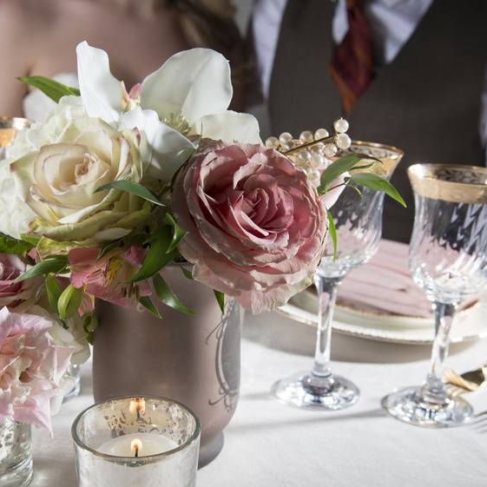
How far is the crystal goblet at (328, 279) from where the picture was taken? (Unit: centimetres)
roughly 74.3 cm
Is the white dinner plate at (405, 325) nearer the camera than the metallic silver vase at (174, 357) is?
no
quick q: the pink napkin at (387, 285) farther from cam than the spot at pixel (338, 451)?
yes
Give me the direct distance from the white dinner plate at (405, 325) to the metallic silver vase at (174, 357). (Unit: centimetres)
roughly 28.2 cm
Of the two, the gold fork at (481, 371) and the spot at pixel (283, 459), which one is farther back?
the gold fork at (481, 371)
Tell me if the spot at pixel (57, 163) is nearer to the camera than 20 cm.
no
